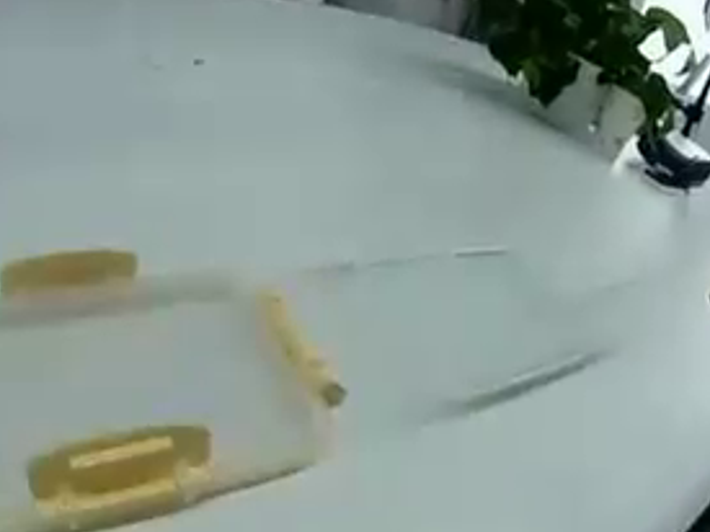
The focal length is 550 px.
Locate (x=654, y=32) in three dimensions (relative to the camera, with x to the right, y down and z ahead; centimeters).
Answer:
(48.6, -39.5, 74.4)

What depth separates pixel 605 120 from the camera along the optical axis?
808 millimetres

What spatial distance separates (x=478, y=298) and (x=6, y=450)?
0.889 feet

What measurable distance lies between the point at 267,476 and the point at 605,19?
835 millimetres

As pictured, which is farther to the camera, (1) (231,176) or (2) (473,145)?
(2) (473,145)

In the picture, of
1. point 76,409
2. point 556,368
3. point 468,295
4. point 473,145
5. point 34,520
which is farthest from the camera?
point 473,145

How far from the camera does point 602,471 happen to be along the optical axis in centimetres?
23.9

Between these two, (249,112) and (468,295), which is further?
(249,112)

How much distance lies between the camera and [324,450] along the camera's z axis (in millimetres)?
206

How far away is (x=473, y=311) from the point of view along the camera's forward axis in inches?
12.65

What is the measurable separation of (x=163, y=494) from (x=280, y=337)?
102 mm

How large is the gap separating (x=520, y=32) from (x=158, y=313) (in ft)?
2.597

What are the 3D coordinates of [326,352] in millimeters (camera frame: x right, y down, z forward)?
(-13, 40, 253)

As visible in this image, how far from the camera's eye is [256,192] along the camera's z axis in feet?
1.168

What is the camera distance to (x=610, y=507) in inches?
8.63

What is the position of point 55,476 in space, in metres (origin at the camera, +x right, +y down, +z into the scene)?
(-0.092, 0.062, 0.139)

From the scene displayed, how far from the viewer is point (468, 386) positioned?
0.864 feet

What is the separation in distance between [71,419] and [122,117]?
290mm

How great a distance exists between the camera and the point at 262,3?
1.004 metres

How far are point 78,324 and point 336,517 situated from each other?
137 millimetres

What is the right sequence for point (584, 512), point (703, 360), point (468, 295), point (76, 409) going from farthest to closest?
point (703, 360) > point (468, 295) > point (584, 512) > point (76, 409)

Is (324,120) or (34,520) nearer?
(34,520)

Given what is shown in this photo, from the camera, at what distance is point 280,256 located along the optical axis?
0.304 m
